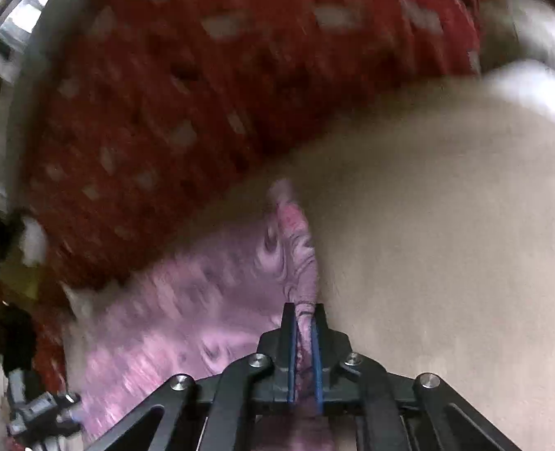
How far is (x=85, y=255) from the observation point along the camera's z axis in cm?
43.1

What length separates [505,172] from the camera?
2.90 inches

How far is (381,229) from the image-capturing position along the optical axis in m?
0.105

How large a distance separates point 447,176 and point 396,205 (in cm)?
2.9

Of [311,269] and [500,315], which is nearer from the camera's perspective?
[500,315]

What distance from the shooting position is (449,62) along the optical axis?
0.563ft

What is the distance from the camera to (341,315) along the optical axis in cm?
9.6

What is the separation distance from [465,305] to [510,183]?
0.185ft

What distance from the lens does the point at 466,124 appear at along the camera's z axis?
0.100 metres

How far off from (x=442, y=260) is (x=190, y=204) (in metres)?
0.316

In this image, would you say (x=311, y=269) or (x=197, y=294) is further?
(x=197, y=294)

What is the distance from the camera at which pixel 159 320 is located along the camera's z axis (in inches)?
7.02

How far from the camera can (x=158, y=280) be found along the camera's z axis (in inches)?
8.28

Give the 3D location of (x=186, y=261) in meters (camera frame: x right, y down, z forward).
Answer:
(-0.077, 0.029, 0.204)

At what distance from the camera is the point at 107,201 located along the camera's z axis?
1.054 feet

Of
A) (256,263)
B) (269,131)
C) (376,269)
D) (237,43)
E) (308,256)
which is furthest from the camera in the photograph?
(269,131)

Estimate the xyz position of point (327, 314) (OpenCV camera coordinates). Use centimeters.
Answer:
(2.1, 3.7, 10.1)

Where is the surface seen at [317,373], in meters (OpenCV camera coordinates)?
(0.012, 0.045, 0.067)

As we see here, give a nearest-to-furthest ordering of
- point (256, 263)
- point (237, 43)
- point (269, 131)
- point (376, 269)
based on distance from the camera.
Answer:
point (376, 269) → point (256, 263) → point (237, 43) → point (269, 131)

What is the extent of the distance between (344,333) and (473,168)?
0.092m

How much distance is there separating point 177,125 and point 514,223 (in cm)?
28.7

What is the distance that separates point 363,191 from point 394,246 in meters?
0.038
